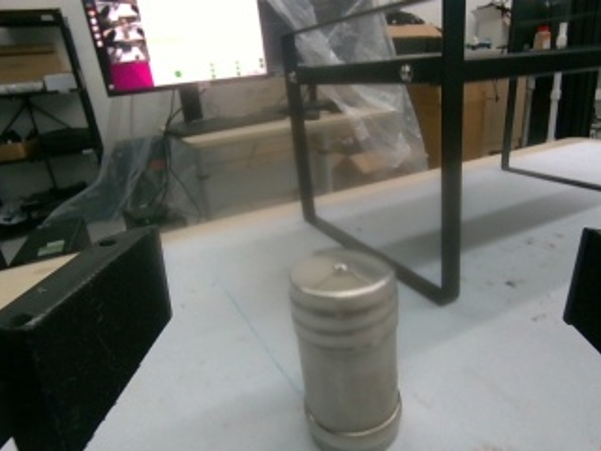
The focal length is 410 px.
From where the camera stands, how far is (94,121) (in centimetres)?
254.8

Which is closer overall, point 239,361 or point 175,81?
point 239,361

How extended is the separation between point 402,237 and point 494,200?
143mm

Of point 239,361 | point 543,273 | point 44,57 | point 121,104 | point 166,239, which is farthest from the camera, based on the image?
point 44,57

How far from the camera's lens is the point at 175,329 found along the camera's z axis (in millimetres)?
273

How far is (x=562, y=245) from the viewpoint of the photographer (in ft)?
1.052

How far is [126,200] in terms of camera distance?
6.100ft

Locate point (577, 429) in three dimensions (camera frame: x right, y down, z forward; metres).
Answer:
(0.119, 0.087, 0.166)

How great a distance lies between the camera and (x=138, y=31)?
4.777ft

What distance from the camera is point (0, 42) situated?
2.502 m

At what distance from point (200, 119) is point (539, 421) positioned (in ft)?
5.311

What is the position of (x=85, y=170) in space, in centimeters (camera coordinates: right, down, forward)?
(-141.9, -36.7, 278.5)

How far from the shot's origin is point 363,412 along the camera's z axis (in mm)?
159

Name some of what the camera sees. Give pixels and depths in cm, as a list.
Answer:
- steel canister [346, 346]: 14.6 cm

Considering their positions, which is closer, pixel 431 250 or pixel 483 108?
pixel 431 250

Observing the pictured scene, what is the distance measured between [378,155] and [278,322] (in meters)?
1.258

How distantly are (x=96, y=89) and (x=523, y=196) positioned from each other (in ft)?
9.091

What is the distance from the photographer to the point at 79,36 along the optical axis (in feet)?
8.192
